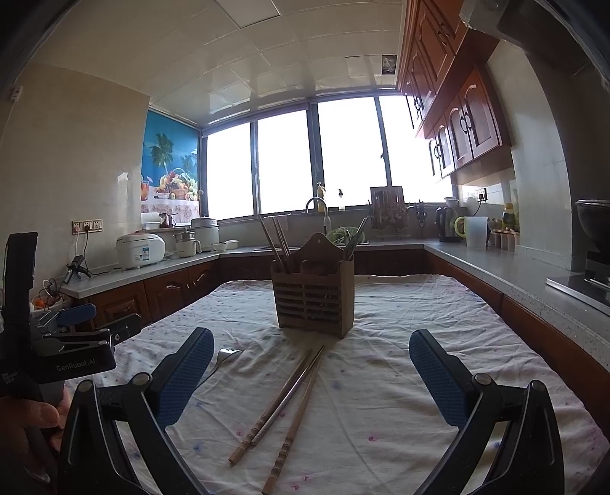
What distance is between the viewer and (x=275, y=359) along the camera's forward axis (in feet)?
1.13

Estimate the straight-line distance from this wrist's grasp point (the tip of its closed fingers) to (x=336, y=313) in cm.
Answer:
28.4

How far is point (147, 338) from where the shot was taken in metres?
0.40

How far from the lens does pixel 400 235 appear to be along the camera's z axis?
67.66 inches

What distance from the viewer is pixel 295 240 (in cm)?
207.3

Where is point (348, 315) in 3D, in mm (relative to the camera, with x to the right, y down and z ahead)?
(72, 102, 424)

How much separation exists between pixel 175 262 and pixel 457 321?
60.00 inches

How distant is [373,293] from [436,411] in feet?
1.49

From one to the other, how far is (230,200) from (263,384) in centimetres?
243.9

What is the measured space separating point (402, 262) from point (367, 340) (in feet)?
3.59

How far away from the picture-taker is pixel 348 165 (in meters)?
2.07

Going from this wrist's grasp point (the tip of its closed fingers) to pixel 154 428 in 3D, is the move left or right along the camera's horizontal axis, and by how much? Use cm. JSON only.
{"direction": "left", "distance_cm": 4.6}

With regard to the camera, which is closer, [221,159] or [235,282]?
[235,282]

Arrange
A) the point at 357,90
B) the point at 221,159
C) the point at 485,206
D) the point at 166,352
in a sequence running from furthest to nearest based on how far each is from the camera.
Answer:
the point at 221,159, the point at 357,90, the point at 485,206, the point at 166,352

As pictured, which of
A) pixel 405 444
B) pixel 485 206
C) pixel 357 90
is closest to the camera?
pixel 405 444

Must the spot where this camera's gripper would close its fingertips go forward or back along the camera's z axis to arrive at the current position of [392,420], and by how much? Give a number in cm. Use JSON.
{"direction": "forward", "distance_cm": 6.3}

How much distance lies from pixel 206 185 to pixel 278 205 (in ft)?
3.10

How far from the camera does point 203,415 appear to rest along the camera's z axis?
0.685 ft

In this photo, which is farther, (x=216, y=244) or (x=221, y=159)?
(x=221, y=159)

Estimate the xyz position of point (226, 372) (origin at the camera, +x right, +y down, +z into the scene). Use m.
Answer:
(-0.123, 0.164, 0.301)

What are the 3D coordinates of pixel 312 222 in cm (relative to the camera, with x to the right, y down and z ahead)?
(1.7, -33.4, 201.7)

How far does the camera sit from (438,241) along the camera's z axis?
1.37m

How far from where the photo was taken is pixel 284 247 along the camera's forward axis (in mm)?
499

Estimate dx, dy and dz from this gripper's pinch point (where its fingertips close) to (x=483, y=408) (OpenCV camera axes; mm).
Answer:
(53, 10, -82)

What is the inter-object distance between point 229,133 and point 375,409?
2841 millimetres

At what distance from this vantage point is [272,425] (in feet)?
0.67
